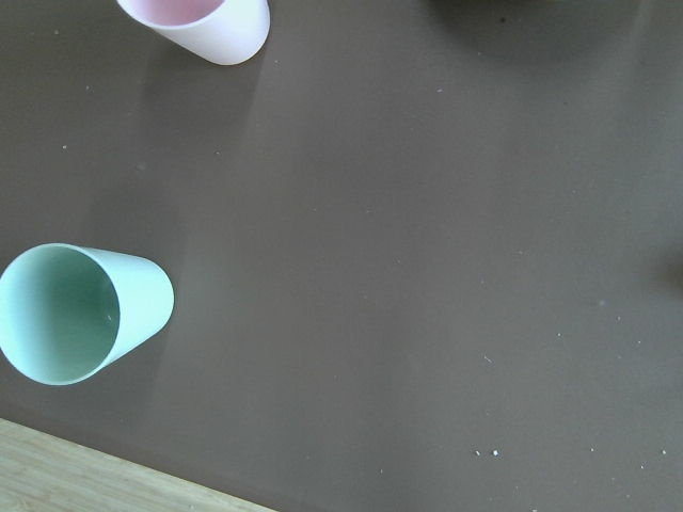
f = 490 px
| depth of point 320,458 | 0.33m |
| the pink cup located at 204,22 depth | 0.25m |
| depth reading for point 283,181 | 0.33m |
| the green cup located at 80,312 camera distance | 0.33m |
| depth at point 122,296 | 0.26m |
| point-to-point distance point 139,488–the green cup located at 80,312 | 0.13m |
